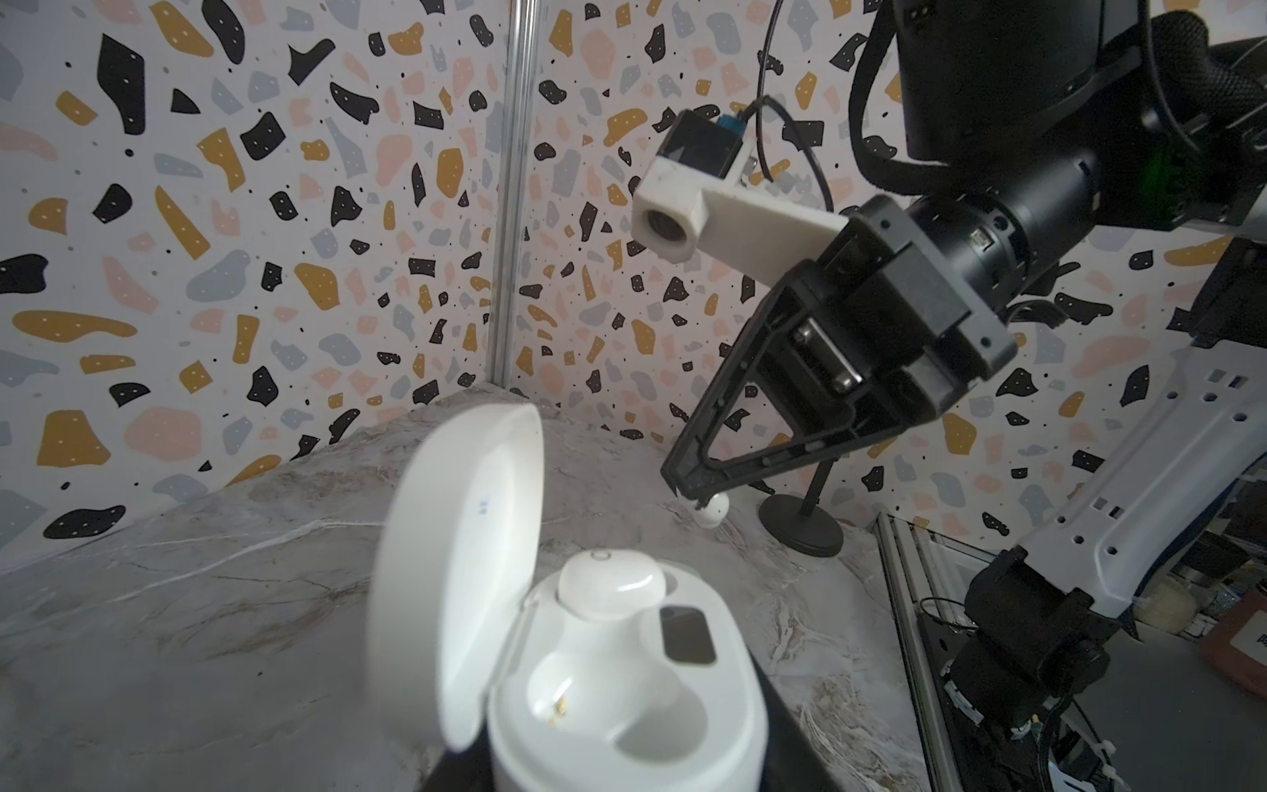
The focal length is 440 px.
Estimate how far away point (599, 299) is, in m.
0.791
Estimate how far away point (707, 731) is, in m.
0.063
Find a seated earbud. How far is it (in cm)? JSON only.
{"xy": [611, 583], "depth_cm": 8.7}
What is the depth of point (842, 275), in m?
0.159
